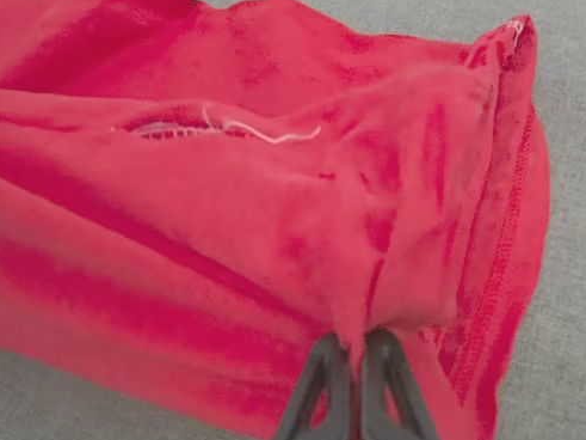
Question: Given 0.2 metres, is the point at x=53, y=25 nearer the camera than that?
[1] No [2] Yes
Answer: [1] No

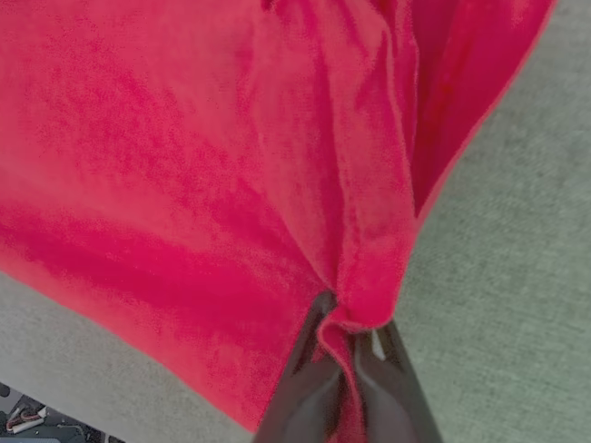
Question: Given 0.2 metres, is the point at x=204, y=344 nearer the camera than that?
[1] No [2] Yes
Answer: [2] Yes

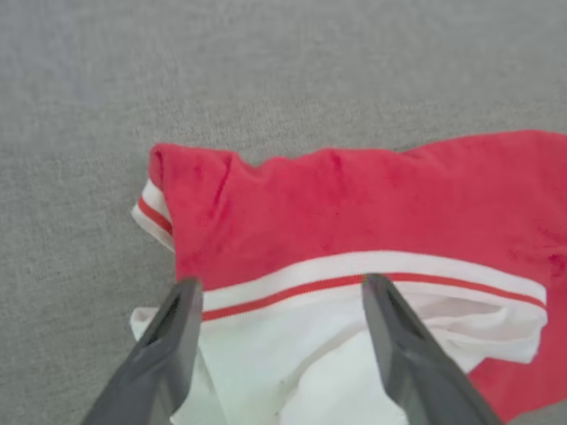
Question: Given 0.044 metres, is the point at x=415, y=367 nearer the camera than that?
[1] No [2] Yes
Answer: [1] No

